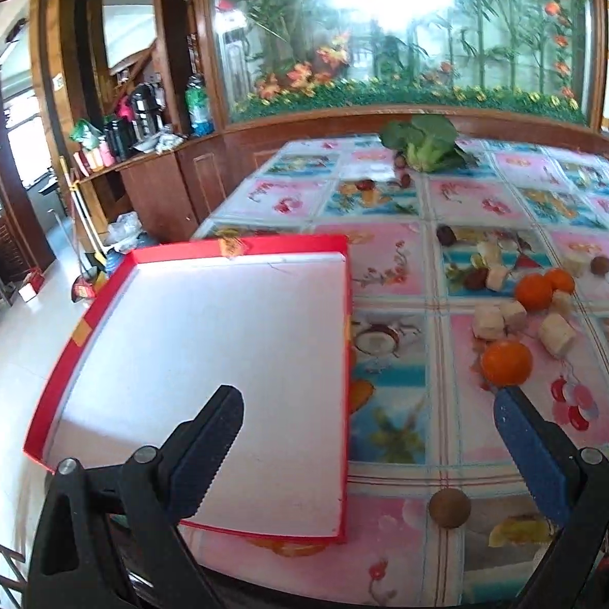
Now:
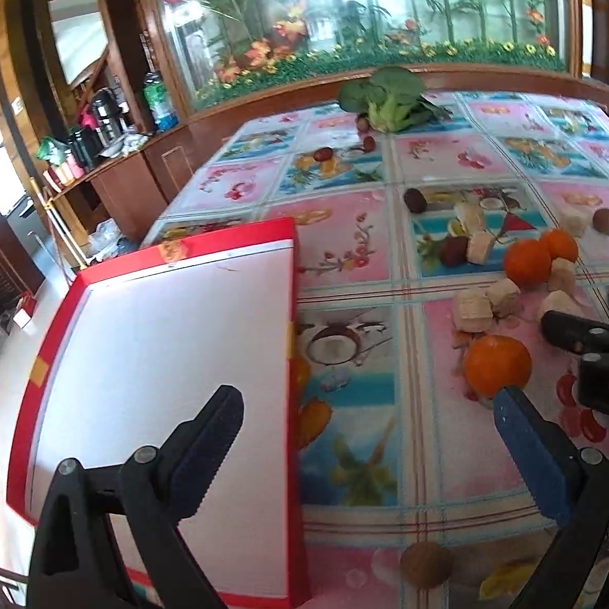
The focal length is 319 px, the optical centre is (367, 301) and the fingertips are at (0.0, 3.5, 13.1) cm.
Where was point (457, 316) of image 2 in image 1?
[476, 327]
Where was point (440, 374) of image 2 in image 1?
[461, 369]
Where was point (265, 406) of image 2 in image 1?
[320, 381]
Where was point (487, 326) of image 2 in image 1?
[499, 336]
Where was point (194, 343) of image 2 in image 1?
[252, 328]
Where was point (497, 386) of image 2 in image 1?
[503, 381]
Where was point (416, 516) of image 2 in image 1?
[440, 473]
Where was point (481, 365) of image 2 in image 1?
[495, 362]
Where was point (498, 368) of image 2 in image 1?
[508, 364]
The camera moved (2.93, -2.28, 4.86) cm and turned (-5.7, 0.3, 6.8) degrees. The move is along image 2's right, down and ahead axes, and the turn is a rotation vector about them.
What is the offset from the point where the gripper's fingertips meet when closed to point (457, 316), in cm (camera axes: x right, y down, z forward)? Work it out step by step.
In image 1: (476, 327)
Lens distortion: small
Corrected for the turn = (476, 327) rotated by (5.7, -0.3, -6.8) degrees = (474, 282)
Shift in y = 282 - 316 = -34 px
Pixels from centre = 282 - 301 = -19 px
Depth = (focal length * move down - pixels from centre * move ahead) / shift = (319 * (-2.28) - (-19) * 4.86) / (-34) = (-727.32 - (-92.34)) / (-34) = -634.98 / (-34) = 18.7 cm
Right of the camera ~ 5.5 cm
Down from the camera ~ 0.9 cm
From the fingertips = (right, down, depth) - fingertips = (5.5, 0.9, 18.7) - (0.0, 3.5, 13.1) = (5.5, -2.6, 5.6) cm
Between the fingers? no
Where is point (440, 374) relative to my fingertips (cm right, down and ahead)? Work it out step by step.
In image 1: (461, 369)
Lens distortion: small
Corrected for the turn = (461, 369) rotated by (5.7, -0.3, -6.8) degrees = (463, 325)
Shift in y = 325 - 374 = -49 px
Pixels from centre = 325 - 301 = 24 px
Depth = (focal length * move down - pixels from centre * move ahead) / shift = (319 * (-2.28) - 24 * 4.86) / (-49) = (-727.32 - 116.64) / (-49) = -843.96 / (-49) = 17.2 cm
Right of the camera ~ 4.1 cm
Down from the camera ~ 4.1 cm
From the fingertips = (right, down, depth) - fingertips = (4.1, 4.1, 17.2) - (0.0, 3.5, 13.1) = (4.1, 0.6, 4.1) cm
Between the fingers? no
